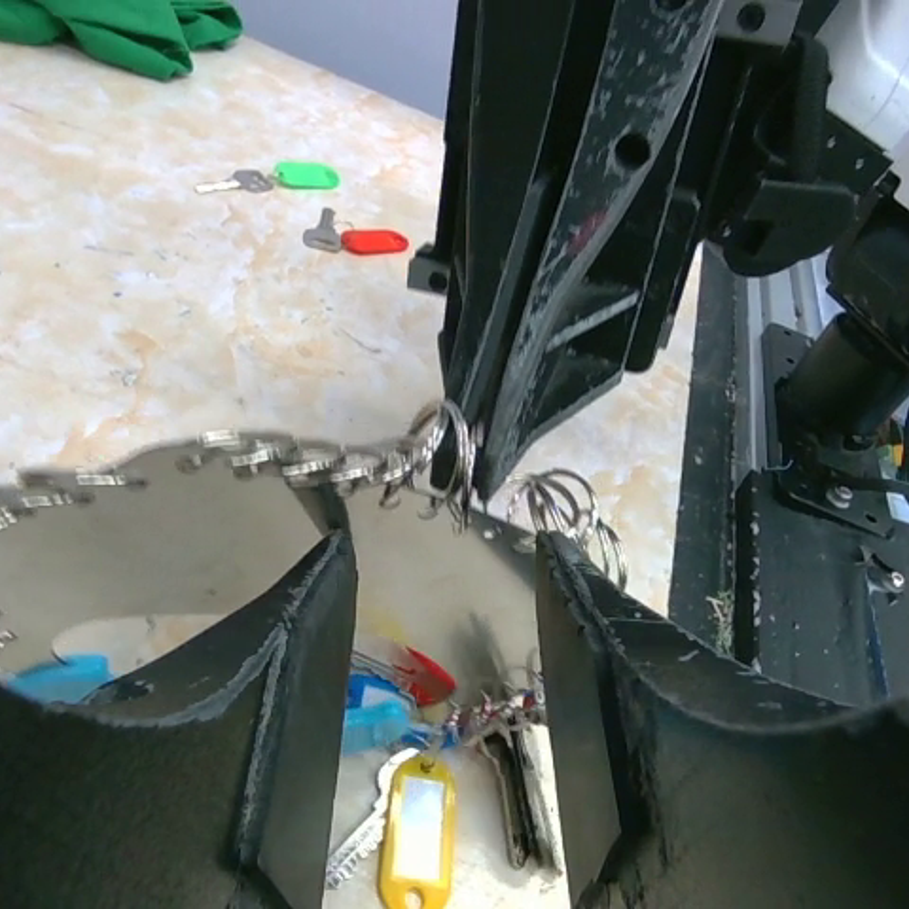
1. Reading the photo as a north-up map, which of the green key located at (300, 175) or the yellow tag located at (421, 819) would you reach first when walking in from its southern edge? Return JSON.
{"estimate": "the yellow tag"}
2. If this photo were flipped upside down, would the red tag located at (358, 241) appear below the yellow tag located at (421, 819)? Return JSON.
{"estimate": "yes"}
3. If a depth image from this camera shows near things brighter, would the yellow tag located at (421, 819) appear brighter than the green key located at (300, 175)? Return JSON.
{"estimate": "yes"}
